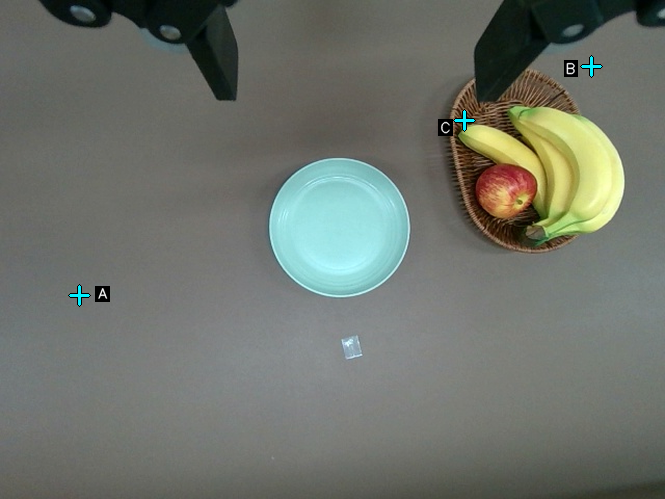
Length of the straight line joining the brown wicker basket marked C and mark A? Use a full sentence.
Taking depth into account, the brown wicker basket marked C and mark A are 613mm apart.
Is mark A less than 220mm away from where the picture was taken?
no
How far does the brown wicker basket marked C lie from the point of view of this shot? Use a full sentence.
From the lens, the brown wicker basket marked C is about 603mm away.
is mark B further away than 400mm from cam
yes
